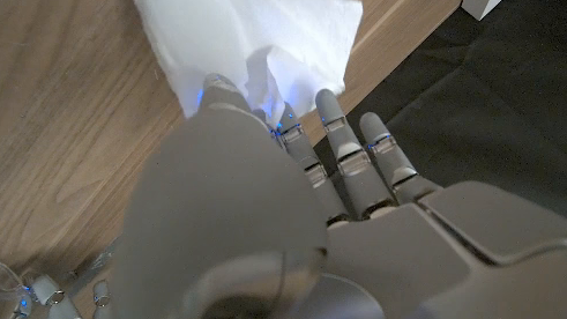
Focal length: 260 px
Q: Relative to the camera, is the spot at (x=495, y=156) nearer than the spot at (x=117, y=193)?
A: no
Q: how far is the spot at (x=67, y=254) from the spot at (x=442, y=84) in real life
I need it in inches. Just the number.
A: 23.4
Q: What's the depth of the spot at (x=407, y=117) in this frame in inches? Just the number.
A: 18.2
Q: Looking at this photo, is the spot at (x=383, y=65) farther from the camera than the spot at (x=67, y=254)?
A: yes
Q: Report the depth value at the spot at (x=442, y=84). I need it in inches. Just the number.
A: 17.4
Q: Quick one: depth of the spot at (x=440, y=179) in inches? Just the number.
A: 16.8
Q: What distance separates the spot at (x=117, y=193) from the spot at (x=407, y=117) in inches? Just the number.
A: 17.9
